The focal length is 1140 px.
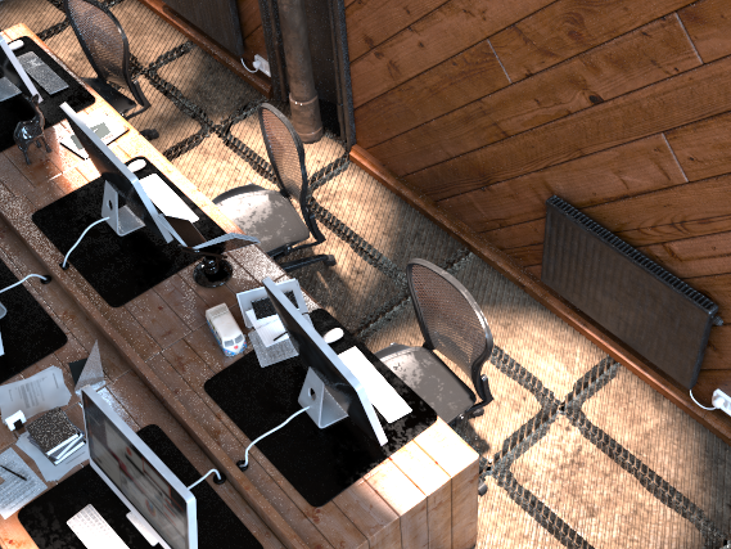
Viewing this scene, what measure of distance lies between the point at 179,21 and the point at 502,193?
3.14 metres

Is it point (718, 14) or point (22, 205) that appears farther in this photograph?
point (22, 205)

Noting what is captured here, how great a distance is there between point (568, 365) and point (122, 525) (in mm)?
2495

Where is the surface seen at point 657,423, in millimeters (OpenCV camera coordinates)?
(1459, 746, 5666)

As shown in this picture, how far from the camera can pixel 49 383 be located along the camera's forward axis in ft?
16.8

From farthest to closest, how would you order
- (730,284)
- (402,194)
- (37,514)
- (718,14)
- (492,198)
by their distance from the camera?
(402,194)
(492,198)
(730,284)
(37,514)
(718,14)

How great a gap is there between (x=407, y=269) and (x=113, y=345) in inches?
54.7

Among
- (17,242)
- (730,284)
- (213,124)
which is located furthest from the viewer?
(213,124)

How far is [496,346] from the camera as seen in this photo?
19.9 ft

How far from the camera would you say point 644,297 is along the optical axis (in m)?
5.40

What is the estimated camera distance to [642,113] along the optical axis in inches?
191

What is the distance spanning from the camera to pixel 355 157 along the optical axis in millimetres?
7018

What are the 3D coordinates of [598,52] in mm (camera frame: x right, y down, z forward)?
(993, -949, 4876)

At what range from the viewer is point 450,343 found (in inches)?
207

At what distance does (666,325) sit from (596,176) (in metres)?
0.78

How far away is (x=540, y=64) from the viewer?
5.23 m

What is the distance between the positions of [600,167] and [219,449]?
216 cm

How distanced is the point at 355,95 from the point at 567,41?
6.47ft

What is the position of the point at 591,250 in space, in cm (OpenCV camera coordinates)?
(110, -12, 554)

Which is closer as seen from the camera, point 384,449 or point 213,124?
point 384,449

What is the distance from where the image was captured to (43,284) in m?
5.54

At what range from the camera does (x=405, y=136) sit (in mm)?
6531
